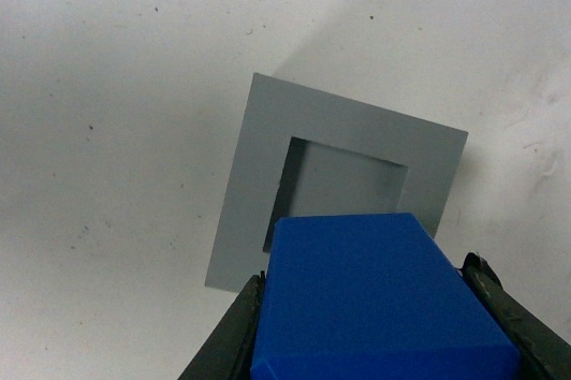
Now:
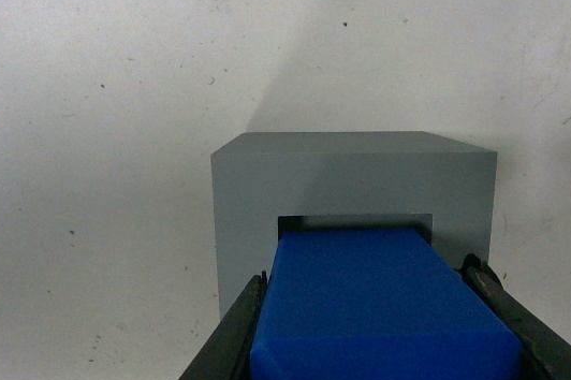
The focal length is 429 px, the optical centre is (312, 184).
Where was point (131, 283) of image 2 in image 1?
[130, 187]
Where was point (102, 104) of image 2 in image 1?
[151, 24]
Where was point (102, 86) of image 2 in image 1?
[156, 9]
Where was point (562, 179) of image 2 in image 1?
[512, 194]
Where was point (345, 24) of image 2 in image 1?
[371, 17]
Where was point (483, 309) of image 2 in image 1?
on the gripper
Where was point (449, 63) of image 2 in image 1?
[446, 73]
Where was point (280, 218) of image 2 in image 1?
[292, 139]
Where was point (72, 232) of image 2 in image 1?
[91, 127]
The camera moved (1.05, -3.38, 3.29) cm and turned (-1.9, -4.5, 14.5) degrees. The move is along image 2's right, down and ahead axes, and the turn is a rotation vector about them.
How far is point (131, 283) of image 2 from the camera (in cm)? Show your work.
Match in image 1: (130, 187)
Lens distortion: small
With the camera's turn undone = (130, 187) rotated by (1.9, 4.5, -14.5) degrees = (173, 213)
Disparity in y = 213 − 283 = -70 px
Pixels from centre = 213 − 184 = 29 px
Depth = (focal length × move down − pixels from centre × move ahead) / disparity = (429 × (-3.38) − 29 × 3.29) / (-70) = (-1450.02 − 95.41) / (-70) = -1545.43 / (-70) = 22.1 cm
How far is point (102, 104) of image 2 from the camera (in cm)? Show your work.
Match in image 1: (151, 24)
Lens distortion: small
With the camera's turn undone = (151, 24) rotated by (1.9, 4.5, -14.5) degrees = (151, 53)
Disparity in y = 53 − 104 = -51 px
Pixels from centre = 53 − 184 = -131 px
Depth = (focal length × move down − pixels from centre × move ahead) / disparity = (429 × (-3.38) − (-131) × 3.29) / (-51) = (-1450.02 − (-430.99)) / (-51) = -1019.03 / (-51) = 20.0 cm
